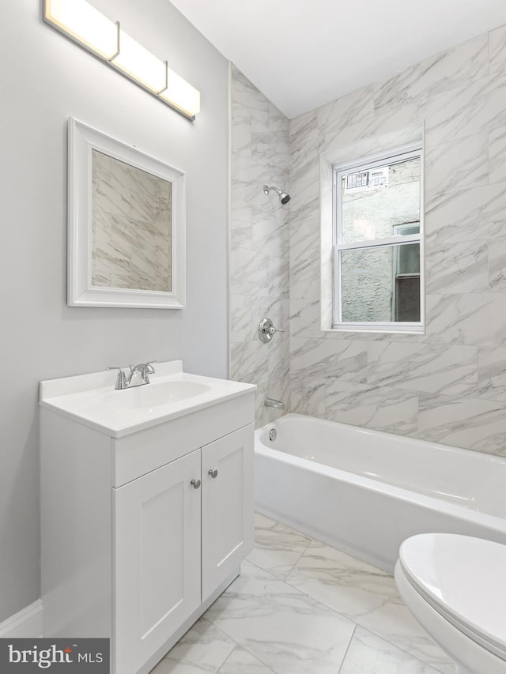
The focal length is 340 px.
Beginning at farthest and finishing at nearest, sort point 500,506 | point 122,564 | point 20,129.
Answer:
point 500,506 > point 20,129 > point 122,564

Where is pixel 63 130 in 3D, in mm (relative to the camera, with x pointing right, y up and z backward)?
(-673, 733, -1219)

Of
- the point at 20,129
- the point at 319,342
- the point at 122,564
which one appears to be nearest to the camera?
the point at 122,564

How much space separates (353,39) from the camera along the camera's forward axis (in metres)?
1.87

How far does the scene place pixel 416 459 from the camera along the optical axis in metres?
2.06

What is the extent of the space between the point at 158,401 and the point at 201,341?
0.47 metres

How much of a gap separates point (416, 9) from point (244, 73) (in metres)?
0.95

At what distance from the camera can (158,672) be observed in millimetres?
1098

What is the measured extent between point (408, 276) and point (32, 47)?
2.18m

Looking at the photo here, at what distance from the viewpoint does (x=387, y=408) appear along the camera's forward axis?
2211 millimetres

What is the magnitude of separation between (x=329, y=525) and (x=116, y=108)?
6.87 ft

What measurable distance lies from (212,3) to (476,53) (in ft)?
4.63

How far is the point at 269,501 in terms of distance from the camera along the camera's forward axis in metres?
1.90

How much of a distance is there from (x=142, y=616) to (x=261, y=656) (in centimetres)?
46

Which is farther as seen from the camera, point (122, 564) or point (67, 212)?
point (67, 212)

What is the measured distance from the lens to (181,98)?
5.33 feet

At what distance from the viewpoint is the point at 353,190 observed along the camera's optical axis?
8.31 ft

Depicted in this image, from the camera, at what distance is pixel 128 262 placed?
1459 mm

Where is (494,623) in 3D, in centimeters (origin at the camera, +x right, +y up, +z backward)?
(56, -67, -80)

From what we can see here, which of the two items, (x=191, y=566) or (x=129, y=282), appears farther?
(x=129, y=282)

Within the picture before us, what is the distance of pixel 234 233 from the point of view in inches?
80.7

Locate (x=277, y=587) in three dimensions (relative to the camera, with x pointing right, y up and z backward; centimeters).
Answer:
(11, -106, -145)

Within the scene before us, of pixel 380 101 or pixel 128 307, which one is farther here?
pixel 380 101
